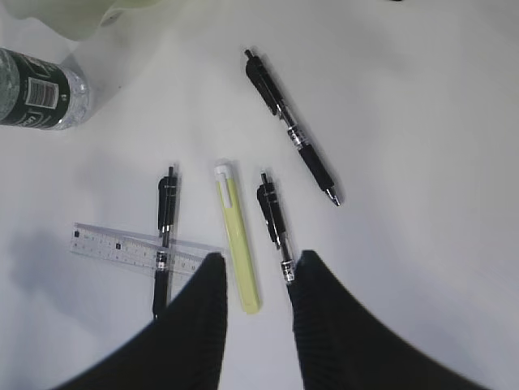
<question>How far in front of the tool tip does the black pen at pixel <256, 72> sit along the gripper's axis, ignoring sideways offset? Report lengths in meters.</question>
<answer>0.232 m</answer>
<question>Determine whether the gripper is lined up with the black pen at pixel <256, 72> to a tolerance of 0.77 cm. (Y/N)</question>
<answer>N</answer>
